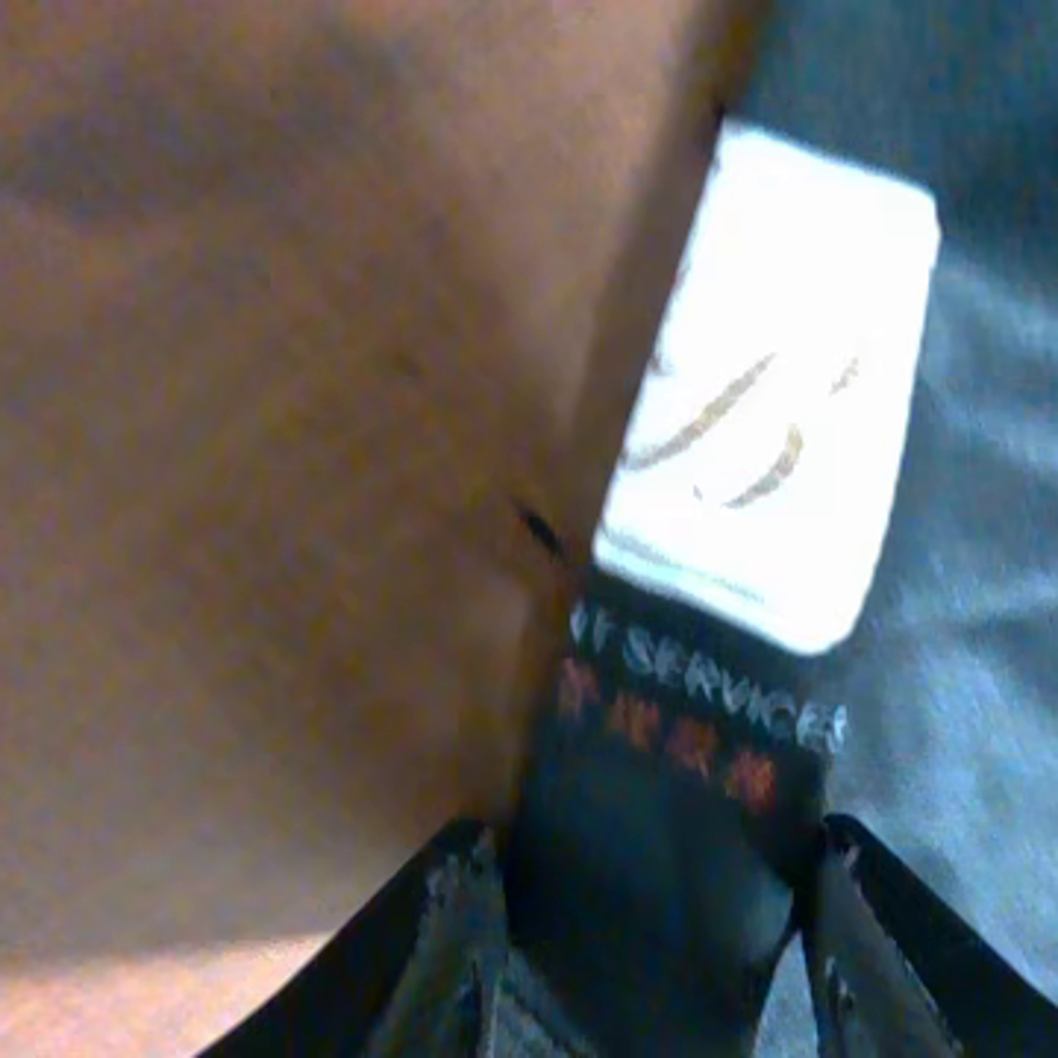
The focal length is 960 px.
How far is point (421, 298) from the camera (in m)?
0.079
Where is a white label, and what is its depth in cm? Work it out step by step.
Pixel: (768, 427)
Endpoints: (715, 611), (856, 165)
Size in the image = sqrt((856 - 715)**2 + (611 - 165)**2) = 468 px
Real size ~ 3.8 cm
Depth = focal length * real size / size in the image = 960 * 3.8 / 468 = 7.8 cm
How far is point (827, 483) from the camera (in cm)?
8.1
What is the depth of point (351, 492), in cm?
8.2
